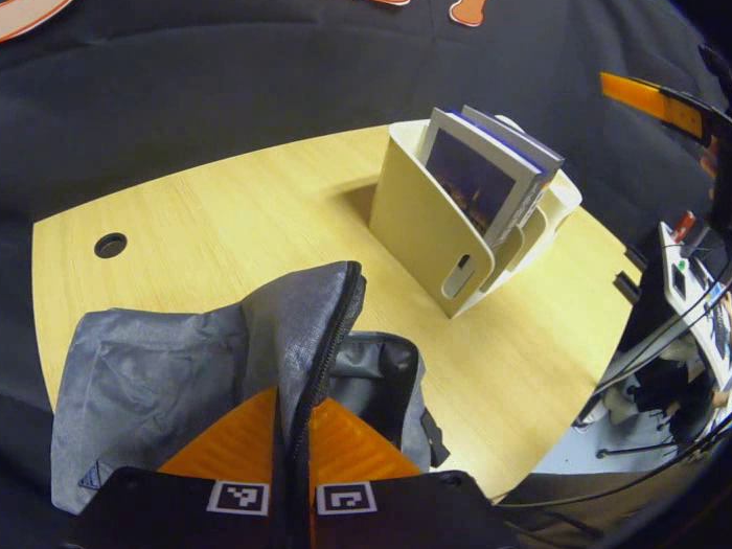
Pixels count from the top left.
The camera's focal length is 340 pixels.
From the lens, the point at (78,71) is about 24.2 centimetres away.
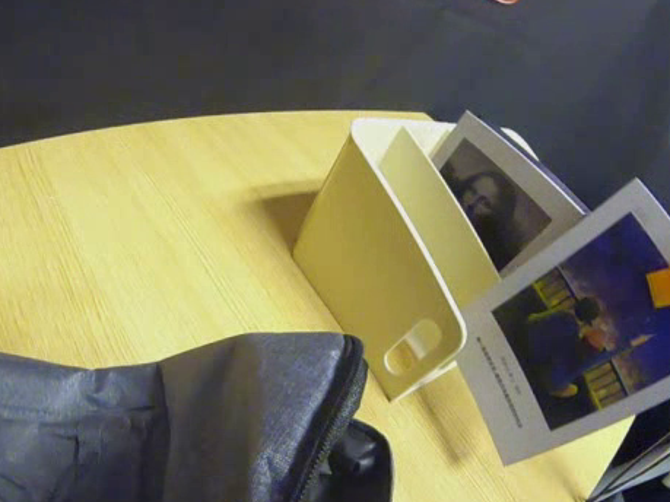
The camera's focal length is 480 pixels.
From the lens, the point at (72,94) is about 46.5 centimetres away.
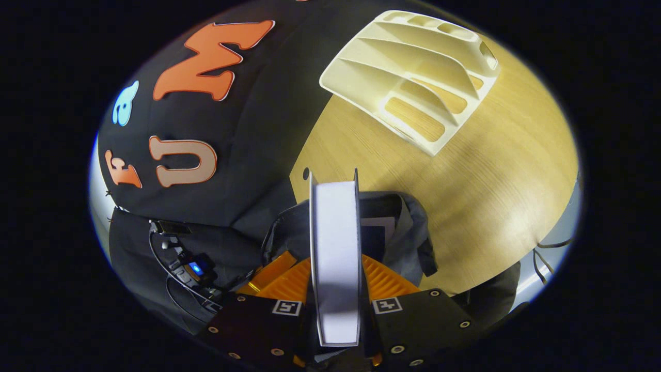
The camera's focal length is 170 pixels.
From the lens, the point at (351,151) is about 45.6 centimetres away.
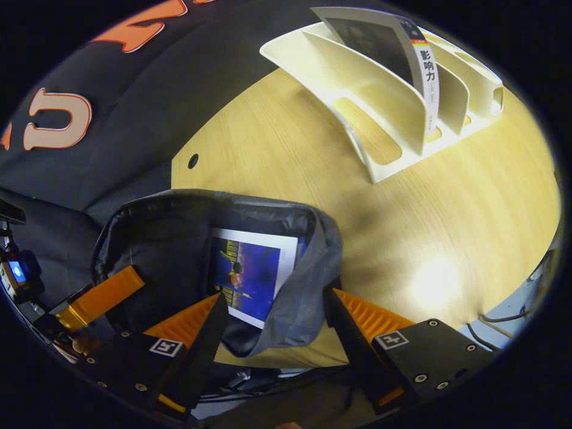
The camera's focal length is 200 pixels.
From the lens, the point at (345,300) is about 12.4 centimetres away.
